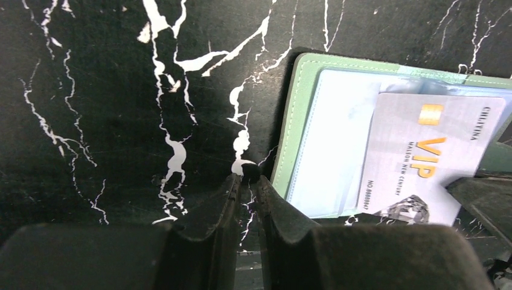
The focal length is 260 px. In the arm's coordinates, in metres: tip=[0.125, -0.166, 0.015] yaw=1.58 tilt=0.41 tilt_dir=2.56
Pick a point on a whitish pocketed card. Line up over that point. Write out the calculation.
Whitish pocketed card: pixel (431, 131)
Spot straight below the gripper: (246, 177)
Gap right in the image: about 0.095 m
Gap up in the image: about 0.030 m
Image right, in the arm's axes = (cos(yaw), sin(yaw)) = (cos(1.58), sin(1.58)) = (-0.009, 1.000)
Image up, in the arm's axes = (-sin(yaw), cos(yaw)) = (-1.000, -0.009)
Move = gap right * image right + gap up * image up = 0.095 * (-0.009, 1.000) + 0.030 * (-1.000, -0.009) = (-0.031, 0.095) m
Target = tip + move = (0.125, -0.166) + (-0.031, 0.095) = (0.094, -0.071) m
Length of the move = sqrt((-0.031)^2 + 0.095^2) = 0.100 m
Lined up already (within 0.02 m)? 0.100 >= 0.02, so no
